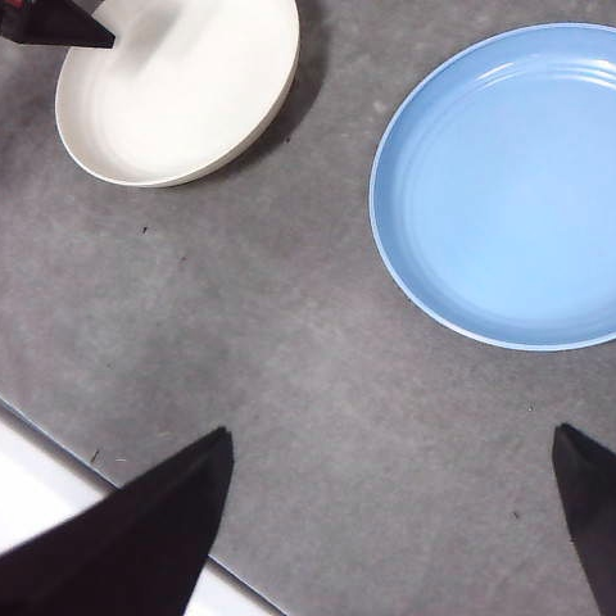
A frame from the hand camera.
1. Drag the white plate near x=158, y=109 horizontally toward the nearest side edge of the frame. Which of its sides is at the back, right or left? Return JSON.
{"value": "right"}
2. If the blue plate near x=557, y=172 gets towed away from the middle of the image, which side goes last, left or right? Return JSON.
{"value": "left"}
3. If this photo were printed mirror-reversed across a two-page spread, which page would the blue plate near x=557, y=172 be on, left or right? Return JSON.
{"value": "left"}
